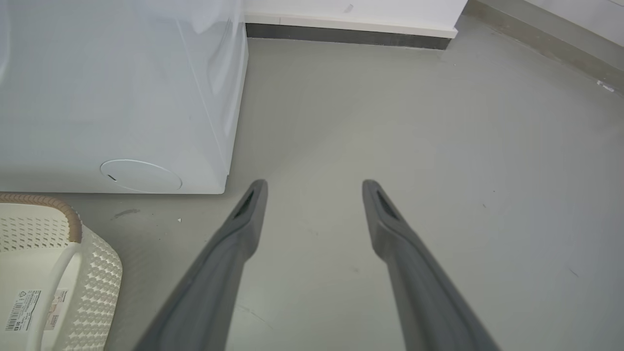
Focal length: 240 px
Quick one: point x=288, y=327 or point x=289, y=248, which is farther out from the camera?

point x=289, y=248

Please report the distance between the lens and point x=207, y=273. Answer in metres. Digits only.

0.067

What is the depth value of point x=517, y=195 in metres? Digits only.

0.520

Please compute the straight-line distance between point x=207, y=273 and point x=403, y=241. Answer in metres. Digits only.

0.059

